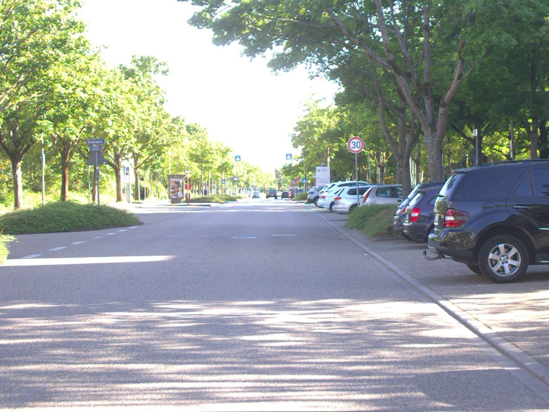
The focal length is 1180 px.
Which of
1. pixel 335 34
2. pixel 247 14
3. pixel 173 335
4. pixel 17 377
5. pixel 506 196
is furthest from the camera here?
pixel 335 34

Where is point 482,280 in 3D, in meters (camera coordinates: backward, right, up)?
(-17.63, 3.13, -1.11)

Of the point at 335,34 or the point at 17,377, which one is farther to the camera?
the point at 335,34

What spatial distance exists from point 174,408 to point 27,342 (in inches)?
147

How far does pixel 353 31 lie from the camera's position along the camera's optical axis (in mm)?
32853

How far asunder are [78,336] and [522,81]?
111 ft

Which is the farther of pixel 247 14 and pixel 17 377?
pixel 247 14

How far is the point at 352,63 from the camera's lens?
124 ft

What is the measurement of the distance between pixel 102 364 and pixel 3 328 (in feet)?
9.64

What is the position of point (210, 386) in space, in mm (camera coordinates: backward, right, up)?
(-8793, -476, -1339)

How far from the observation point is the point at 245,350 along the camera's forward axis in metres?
10.8

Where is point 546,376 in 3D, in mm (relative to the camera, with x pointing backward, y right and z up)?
(-9215, 2136, -1333)

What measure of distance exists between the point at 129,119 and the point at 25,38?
30.6 meters

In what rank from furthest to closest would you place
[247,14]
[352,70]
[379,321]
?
[352,70], [247,14], [379,321]

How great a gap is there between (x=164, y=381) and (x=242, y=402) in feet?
3.54

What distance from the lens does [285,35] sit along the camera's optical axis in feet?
117

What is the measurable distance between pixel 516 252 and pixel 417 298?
2195mm

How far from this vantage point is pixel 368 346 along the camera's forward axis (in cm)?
1104

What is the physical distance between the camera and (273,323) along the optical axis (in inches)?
507

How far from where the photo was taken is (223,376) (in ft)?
30.6

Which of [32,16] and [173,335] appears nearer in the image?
[173,335]

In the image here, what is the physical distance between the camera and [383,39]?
3523 centimetres

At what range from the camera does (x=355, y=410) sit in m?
8.01
